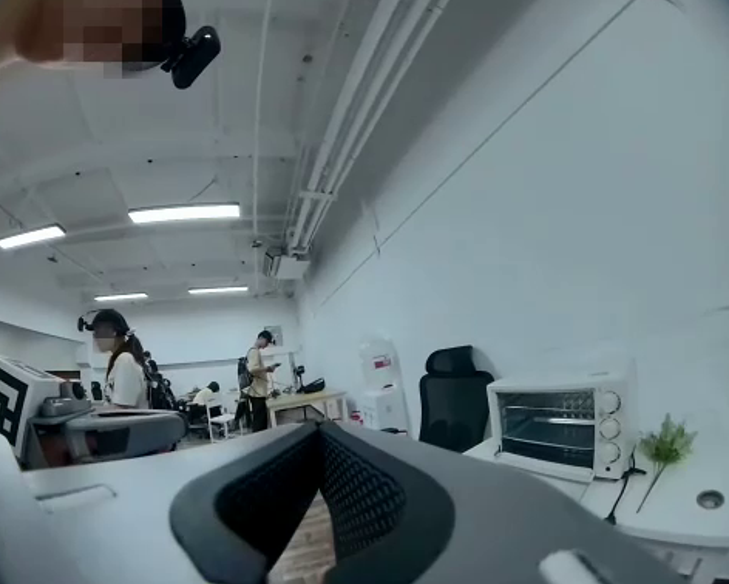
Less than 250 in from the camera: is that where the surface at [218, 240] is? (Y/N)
Y.
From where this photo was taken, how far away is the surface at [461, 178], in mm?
1337 mm.
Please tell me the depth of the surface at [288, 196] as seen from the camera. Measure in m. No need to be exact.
3.20 m.
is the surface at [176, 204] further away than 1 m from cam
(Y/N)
Y.
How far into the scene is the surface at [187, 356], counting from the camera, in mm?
4037 mm.
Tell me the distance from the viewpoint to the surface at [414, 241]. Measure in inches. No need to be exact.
70 in.
